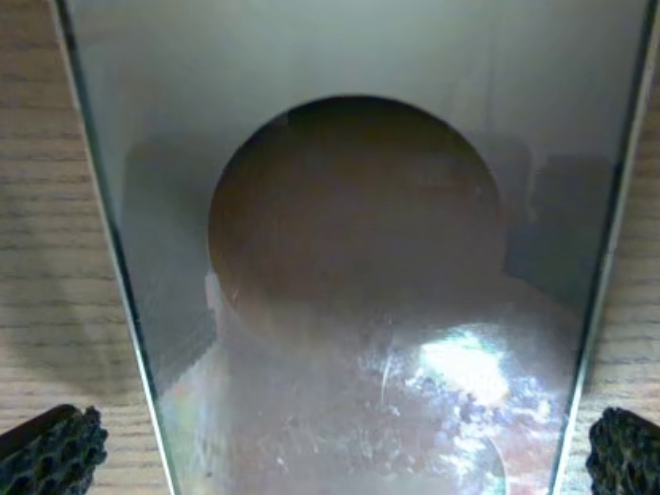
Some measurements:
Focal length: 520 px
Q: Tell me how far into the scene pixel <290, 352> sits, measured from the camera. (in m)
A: approximately 0.097 m
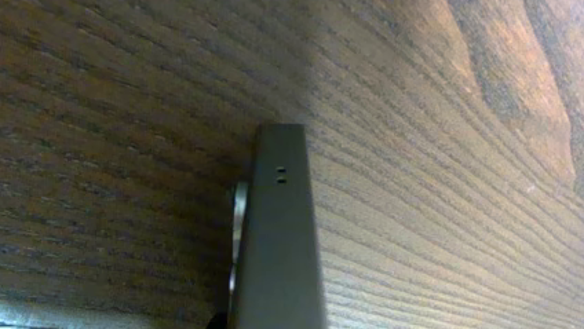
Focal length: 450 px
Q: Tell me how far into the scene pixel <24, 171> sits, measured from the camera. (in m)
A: approximately 0.061 m
